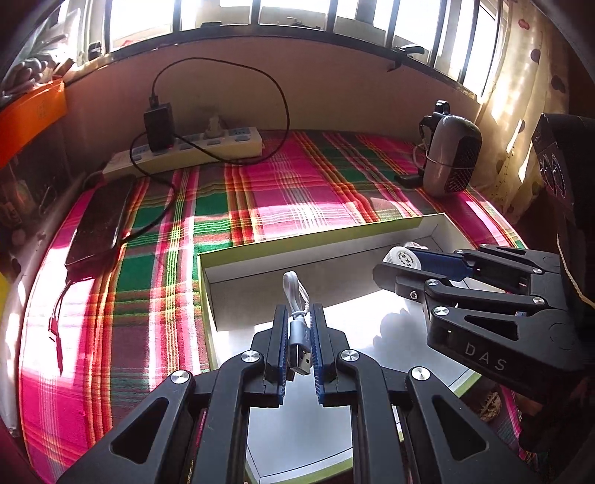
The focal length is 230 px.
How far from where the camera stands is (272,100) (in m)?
0.359

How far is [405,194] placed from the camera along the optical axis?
0.295 meters

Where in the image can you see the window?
(282, 14)

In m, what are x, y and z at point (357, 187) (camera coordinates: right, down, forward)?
(0.078, -0.086, 0.284)

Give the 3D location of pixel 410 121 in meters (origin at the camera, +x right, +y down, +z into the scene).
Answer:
(0.281, -0.325, 0.453)

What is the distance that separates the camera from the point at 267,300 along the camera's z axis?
6.45 inches

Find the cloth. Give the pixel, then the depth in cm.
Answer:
(297, 201), 24.9 cm

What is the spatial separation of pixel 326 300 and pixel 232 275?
73mm

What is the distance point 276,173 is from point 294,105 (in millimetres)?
203

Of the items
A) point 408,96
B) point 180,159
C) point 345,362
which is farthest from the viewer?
point 408,96

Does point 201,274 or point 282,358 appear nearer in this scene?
point 282,358

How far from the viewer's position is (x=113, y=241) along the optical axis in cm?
16.7

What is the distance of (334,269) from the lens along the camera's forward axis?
188 millimetres

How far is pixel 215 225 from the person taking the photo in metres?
0.210

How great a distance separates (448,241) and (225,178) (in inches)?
10.70

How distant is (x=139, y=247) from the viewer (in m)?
0.184

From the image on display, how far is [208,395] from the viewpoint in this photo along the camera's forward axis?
2.41 inches

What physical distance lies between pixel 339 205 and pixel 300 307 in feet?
0.515

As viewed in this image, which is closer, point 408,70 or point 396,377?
point 396,377
